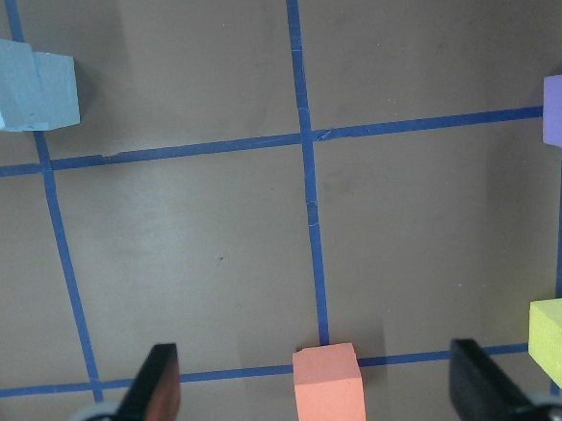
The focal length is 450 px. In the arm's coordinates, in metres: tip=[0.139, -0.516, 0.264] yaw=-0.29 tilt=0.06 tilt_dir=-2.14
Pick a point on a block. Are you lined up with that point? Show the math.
Block: at (326, 372)
Where the gripper would land: (296, 204)
Offset right in the picture ≈ 0.025 m
Offset up in the picture ≈ -0.151 m
Picture right, in the arm's axes = (cos(yaw), sin(yaw)) = (cos(-0.29), sin(-0.29)) = (0.958, -0.286)
Picture up, in the arm's axes = (-sin(yaw), cos(yaw)) = (0.286, 0.958)
Move = offset right · picture right + offset up · picture up = 0.025 · (0.958, -0.286) + (-0.151) · (0.286, 0.958) = (-0.019, -0.152) m
Target = tip + move = (0.139, -0.516) + (-0.019, -0.152) = (0.120, -0.668) m
Length of the move = √((-0.019)² + (-0.152)²) = 0.153 m
Lined up (within 0.02 m)? 0.153 ≥ 0.02, so no
